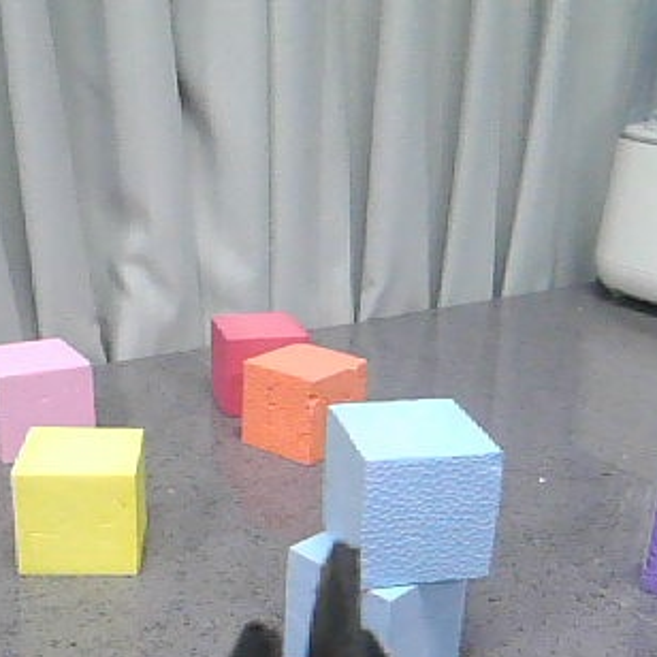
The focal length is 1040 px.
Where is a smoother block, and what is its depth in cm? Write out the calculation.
Position in the image: (75, 474)
Edge pixels: (78, 427), (78, 572)
Size in pixels = 572 − 427 = 145 px
Real size ≈ 7.9 cm
Depth = focal length × real size / size in pixels = 1040 × 7.9 / 145 = 56.7 cm
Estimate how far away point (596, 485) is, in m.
0.685
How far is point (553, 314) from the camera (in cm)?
105.0
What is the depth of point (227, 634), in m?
0.507
